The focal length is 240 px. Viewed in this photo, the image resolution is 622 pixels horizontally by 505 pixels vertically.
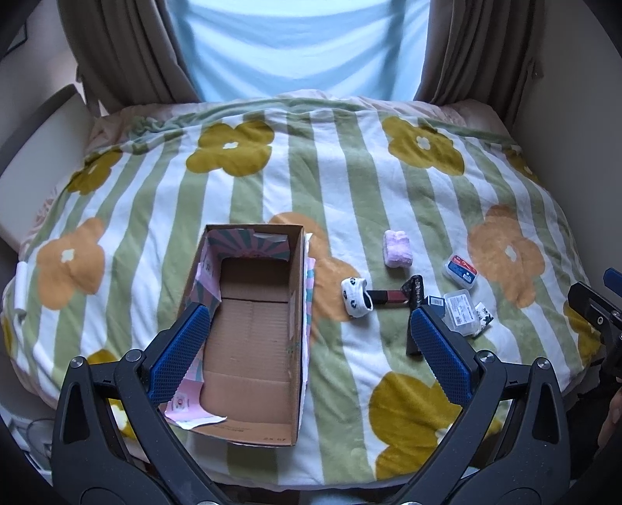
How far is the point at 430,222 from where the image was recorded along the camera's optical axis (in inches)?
20.51

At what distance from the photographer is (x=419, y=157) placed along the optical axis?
0.636 metres

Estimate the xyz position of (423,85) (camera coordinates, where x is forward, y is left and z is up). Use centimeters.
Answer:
(80.5, -50.0, 74.3)

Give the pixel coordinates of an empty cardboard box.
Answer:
(253,330)

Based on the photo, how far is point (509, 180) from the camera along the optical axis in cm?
60.9

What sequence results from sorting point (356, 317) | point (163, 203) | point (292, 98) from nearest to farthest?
point (356, 317)
point (163, 203)
point (292, 98)

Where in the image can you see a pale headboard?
(35, 155)

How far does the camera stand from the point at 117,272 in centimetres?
41.3

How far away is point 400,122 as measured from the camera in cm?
71.3

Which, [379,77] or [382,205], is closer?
[382,205]

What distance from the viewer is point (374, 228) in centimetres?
52.6

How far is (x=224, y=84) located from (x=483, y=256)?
1.207m

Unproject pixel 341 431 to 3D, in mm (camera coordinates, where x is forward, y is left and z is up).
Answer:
(295, -45, -286)

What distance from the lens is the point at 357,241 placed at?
20.12 inches

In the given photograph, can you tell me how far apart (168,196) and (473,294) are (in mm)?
777

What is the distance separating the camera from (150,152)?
637mm

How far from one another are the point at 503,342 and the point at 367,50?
1130mm

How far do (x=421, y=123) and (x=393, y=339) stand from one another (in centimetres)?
77.1

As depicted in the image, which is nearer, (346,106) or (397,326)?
(397,326)
